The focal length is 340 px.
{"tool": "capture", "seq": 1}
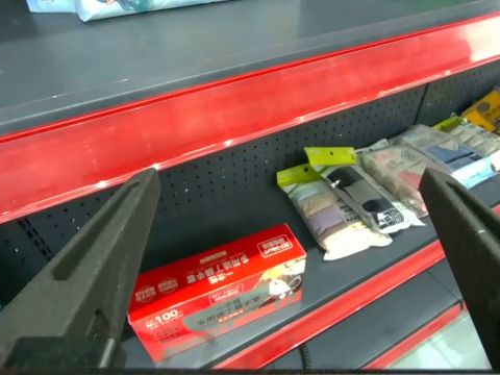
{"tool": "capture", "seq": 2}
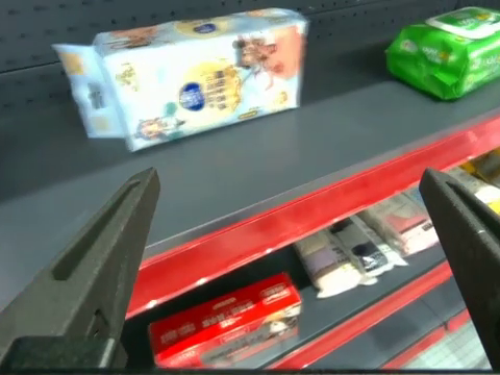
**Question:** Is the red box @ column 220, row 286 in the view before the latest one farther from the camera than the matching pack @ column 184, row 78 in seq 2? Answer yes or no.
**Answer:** Yes

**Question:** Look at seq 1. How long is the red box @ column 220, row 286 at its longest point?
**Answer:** ~24.3cm

